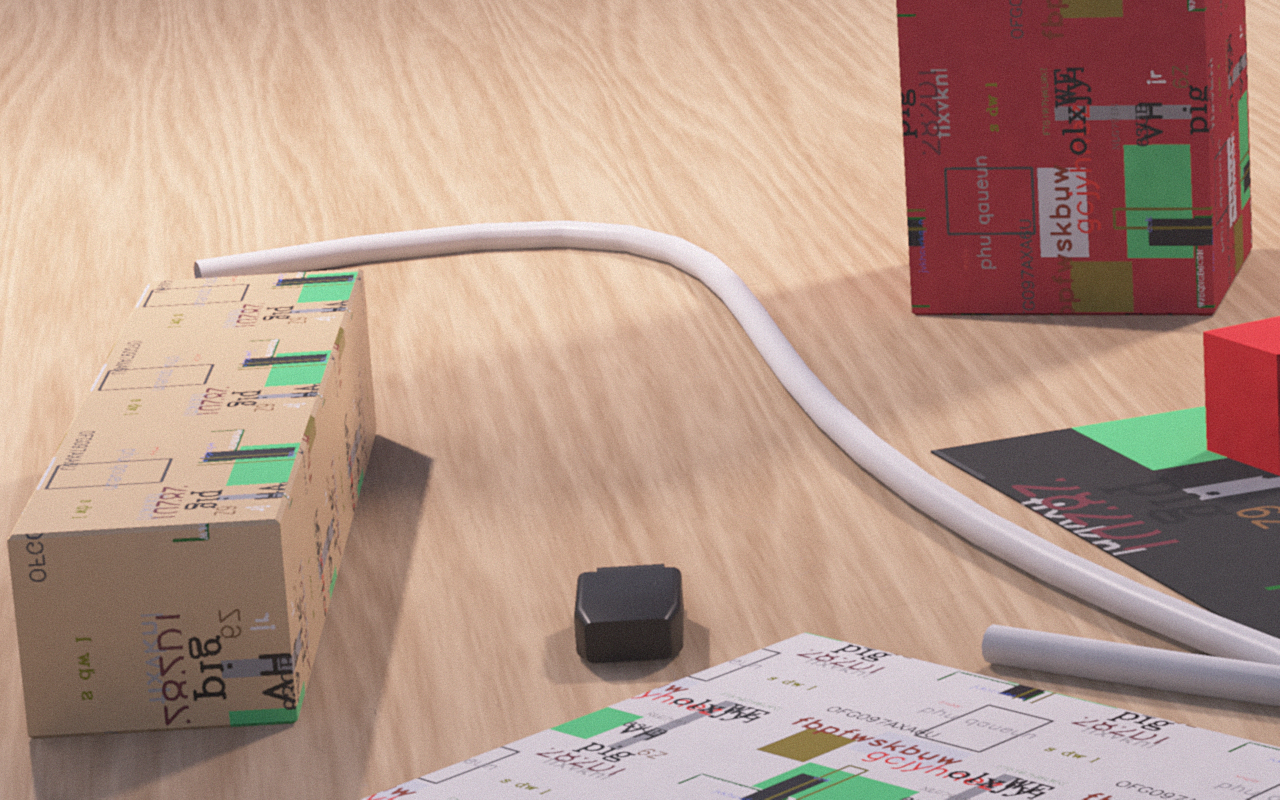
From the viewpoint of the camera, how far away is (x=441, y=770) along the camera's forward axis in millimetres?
663

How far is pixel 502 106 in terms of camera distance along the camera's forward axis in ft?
4.14

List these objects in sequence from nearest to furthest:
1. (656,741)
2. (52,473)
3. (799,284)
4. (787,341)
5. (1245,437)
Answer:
(656,741), (52,473), (1245,437), (787,341), (799,284)

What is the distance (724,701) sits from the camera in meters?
0.69

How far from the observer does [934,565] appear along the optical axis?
782mm

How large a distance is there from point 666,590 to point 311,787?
0.09 metres

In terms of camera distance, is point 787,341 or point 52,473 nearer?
point 52,473

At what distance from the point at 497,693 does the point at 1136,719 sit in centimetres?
12.0

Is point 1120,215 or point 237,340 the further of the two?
point 1120,215

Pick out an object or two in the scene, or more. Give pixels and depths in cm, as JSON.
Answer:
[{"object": "plug", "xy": [629, 613], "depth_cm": 73.6}]

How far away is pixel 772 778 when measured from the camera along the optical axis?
649 mm

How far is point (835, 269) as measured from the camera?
3.359 ft

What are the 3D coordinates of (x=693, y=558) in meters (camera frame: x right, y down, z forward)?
(0.010, 0.030, 0.797)

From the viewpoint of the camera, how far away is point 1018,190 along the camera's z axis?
95.7cm

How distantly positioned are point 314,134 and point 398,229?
14.5 centimetres

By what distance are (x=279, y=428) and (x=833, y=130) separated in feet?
1.48

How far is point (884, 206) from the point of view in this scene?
1.09 metres

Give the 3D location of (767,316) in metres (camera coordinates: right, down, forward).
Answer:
(0.029, -0.019, 0.954)
